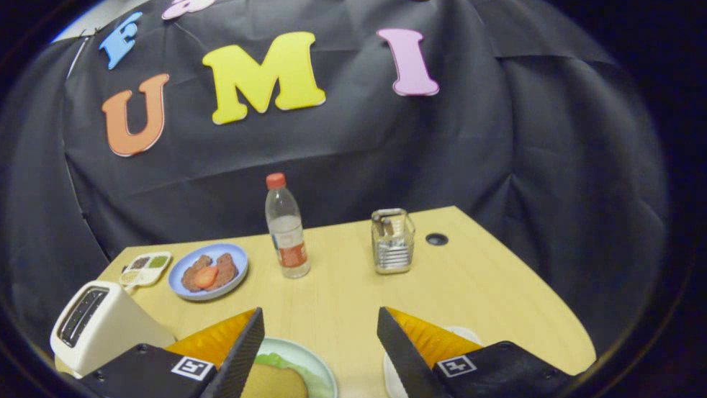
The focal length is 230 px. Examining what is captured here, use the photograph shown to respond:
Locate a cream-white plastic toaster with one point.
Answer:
[96, 323]

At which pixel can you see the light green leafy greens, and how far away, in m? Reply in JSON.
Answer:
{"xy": [305, 376], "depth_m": 0.205}

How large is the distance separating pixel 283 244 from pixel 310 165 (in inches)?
14.36

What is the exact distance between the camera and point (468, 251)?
47.1cm

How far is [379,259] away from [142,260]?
65.7cm

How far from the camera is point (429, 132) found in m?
0.729

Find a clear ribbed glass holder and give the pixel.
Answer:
(392, 242)

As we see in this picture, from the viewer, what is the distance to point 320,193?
0.732 meters

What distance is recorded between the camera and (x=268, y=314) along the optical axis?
1.086 feet

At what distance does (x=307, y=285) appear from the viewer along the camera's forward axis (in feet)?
1.347

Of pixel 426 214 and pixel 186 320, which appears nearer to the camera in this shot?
pixel 186 320

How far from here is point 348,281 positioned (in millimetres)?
419

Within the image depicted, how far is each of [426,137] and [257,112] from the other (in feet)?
1.803

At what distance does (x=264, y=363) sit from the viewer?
215mm

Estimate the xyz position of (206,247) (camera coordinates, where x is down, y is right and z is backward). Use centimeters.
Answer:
(14.2, -37.4, -49.8)

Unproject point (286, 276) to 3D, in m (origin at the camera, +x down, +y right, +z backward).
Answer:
(0.177, -0.132, -0.427)

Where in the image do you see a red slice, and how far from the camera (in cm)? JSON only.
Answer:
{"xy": [209, 271], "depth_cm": 40.9}

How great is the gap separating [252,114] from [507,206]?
103.1 cm

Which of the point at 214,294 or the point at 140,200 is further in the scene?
the point at 140,200

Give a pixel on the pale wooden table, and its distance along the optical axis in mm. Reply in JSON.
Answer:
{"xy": [475, 294], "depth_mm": 346}

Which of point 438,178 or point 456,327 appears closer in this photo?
point 456,327

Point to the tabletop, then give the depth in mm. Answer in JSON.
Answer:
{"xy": [436, 239], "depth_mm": 535}

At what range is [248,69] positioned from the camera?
549mm
